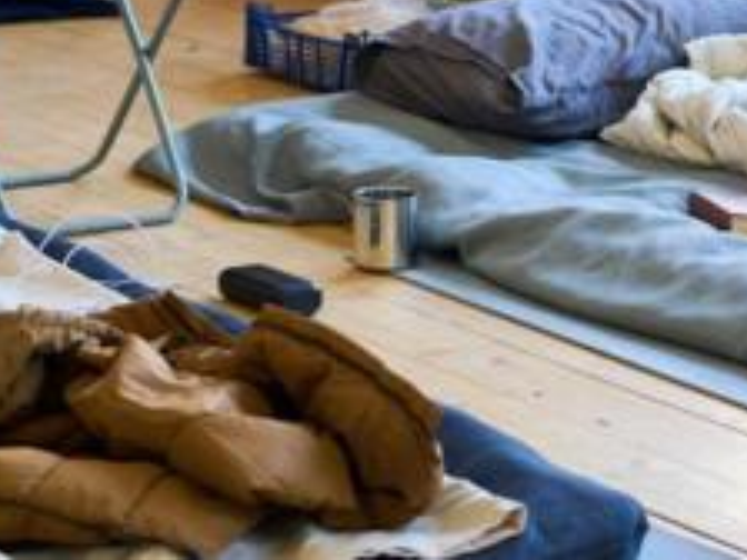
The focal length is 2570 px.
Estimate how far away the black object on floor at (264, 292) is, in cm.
416.8
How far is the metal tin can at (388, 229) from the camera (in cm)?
439.1
